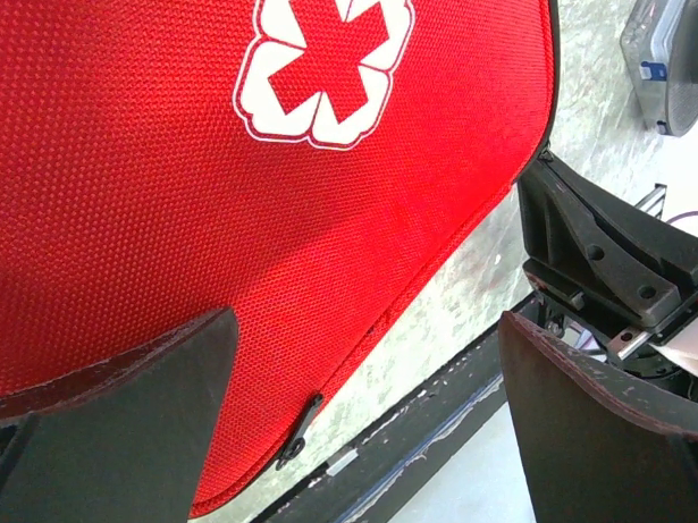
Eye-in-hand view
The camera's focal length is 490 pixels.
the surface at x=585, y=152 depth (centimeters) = 50.2
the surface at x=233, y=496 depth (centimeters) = 17.5
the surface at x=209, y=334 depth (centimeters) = 13.1
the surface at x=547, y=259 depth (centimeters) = 29.9
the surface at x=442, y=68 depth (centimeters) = 17.5
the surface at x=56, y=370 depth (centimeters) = 11.9
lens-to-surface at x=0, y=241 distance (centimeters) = 10.5
